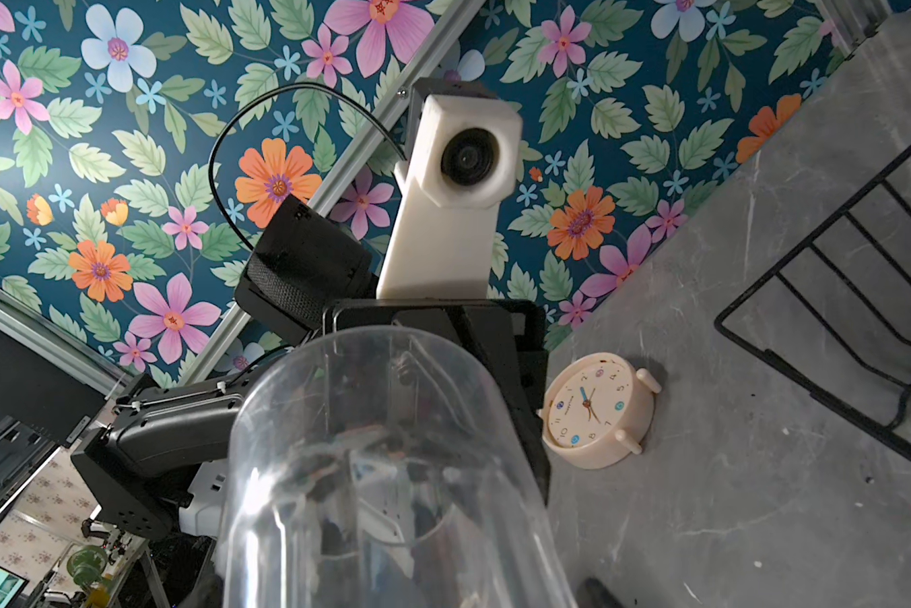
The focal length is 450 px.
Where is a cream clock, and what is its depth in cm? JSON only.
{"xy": [597, 412], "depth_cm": 50.3}
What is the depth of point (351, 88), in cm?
60.0
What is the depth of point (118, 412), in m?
0.41
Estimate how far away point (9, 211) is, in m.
0.64
